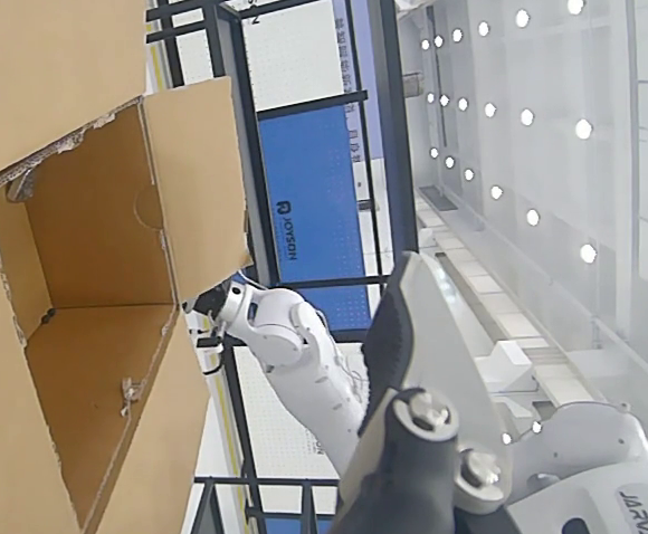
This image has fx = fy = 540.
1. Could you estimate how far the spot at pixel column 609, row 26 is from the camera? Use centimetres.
505
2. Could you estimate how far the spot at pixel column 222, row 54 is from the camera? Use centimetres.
109
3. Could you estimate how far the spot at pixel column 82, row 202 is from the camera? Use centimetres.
52
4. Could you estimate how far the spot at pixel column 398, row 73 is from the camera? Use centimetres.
112
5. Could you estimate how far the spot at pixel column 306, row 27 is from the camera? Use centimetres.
309
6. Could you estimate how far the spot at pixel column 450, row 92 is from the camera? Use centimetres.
664
